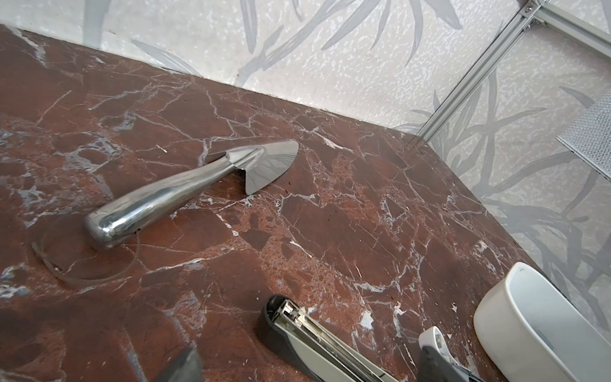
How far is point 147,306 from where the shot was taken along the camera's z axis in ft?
0.646

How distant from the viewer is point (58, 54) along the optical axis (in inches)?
12.36

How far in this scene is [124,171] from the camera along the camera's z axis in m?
0.258

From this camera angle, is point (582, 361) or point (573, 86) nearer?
point (582, 361)

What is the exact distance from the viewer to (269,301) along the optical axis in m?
0.217

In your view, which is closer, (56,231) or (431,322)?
(56,231)

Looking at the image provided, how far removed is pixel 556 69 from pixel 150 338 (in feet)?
2.954

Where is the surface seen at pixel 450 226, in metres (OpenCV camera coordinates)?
(0.263, 0.060, 0.533)

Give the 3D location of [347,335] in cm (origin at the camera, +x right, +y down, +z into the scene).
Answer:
(3.7, 12.1, 26.1)

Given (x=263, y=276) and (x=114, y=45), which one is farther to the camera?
(x=114, y=45)

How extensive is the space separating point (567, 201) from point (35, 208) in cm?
89.4

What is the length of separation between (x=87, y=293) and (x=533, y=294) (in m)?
0.518

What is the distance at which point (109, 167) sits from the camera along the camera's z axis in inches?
9.97

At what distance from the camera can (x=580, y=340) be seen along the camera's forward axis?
388 mm

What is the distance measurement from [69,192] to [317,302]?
215 millimetres

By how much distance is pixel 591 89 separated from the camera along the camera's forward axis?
0.628m

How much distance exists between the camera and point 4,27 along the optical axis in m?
0.301

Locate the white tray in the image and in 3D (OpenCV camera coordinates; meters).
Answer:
[527, 344], at (0.230, 0.149, 0.300)
